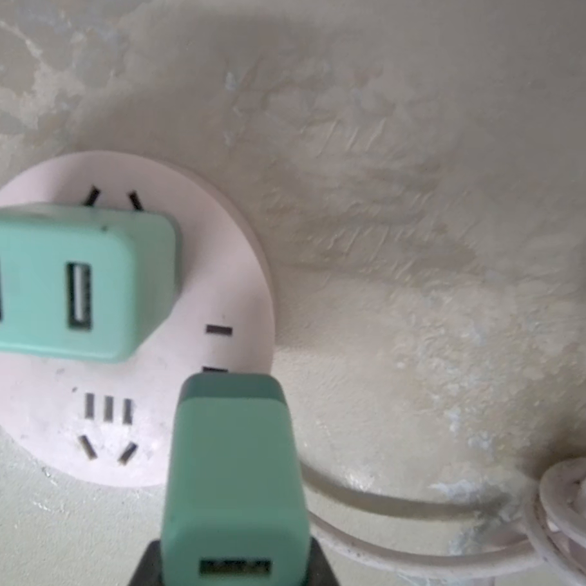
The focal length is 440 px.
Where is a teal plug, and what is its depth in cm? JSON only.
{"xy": [234, 542], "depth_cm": 7.5}
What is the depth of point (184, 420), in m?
0.096
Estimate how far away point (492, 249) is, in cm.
14.5
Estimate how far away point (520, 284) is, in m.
0.147
